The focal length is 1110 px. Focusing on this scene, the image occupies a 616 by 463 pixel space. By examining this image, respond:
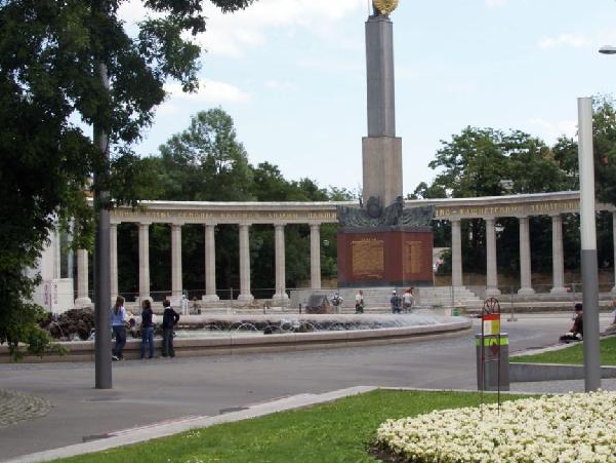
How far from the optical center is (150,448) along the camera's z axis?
1350 cm

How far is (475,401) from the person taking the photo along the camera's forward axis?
16.9 m

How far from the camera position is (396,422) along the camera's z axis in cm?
1339

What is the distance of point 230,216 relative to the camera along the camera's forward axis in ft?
246

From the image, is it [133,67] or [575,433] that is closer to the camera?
[575,433]

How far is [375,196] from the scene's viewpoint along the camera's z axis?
50.5 m

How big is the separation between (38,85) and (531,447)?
33.4ft

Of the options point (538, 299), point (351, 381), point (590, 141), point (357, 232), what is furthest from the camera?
point (538, 299)

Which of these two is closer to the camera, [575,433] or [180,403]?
[575,433]

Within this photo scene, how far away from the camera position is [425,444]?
455 inches

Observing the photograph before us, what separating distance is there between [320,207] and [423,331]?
128 ft

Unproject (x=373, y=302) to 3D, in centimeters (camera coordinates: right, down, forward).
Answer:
(302, 325, 5094)

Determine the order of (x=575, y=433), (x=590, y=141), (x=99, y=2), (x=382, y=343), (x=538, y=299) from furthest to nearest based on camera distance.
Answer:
1. (x=538, y=299)
2. (x=382, y=343)
3. (x=99, y=2)
4. (x=590, y=141)
5. (x=575, y=433)

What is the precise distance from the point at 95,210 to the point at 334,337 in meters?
13.0

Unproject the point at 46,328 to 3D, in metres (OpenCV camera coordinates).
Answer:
(-8.32, 3.07, 35.90)

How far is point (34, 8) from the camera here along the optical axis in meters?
18.0

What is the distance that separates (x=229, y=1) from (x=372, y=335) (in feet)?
52.9

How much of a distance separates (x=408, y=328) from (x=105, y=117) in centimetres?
1918

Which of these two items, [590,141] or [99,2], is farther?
[99,2]

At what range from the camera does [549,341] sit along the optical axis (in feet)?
117

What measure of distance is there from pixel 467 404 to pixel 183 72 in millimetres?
7770

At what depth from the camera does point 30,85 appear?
1784cm

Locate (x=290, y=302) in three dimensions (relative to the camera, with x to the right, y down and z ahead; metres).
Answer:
(-1.09, 4.47, 70.38)
